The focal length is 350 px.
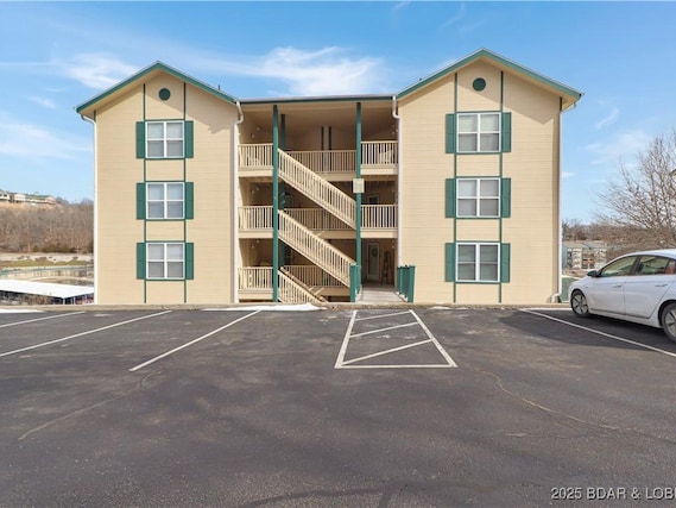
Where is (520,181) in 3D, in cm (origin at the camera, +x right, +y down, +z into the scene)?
(762, -302, 1459)

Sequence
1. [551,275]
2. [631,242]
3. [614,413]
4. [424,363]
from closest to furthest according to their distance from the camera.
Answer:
[614,413] < [424,363] < [551,275] < [631,242]

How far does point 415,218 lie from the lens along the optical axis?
1497 centimetres

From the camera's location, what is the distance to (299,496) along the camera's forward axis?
8.04ft

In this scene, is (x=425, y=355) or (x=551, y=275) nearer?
(x=425, y=355)

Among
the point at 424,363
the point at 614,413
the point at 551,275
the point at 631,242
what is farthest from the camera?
the point at 631,242

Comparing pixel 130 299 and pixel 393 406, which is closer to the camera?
pixel 393 406

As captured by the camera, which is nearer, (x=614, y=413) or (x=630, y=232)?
(x=614, y=413)

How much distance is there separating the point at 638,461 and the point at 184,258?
626 inches

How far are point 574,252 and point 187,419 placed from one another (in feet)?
149

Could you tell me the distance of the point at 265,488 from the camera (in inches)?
100

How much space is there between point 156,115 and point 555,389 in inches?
689

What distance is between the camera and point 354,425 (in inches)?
135

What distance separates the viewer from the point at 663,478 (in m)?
2.55

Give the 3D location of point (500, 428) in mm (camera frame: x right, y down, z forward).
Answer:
(1527, 1640, 3290)

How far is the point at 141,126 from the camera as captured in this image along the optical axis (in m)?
15.7

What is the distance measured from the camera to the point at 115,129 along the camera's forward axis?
51.9 feet

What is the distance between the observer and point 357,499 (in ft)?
7.90

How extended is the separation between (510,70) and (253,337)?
48.6 ft

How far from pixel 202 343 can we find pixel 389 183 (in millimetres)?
14034

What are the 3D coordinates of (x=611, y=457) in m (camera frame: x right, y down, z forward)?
(2.21, 1.64, 2.82)

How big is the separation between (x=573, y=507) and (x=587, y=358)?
12.3ft

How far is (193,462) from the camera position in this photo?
114 inches
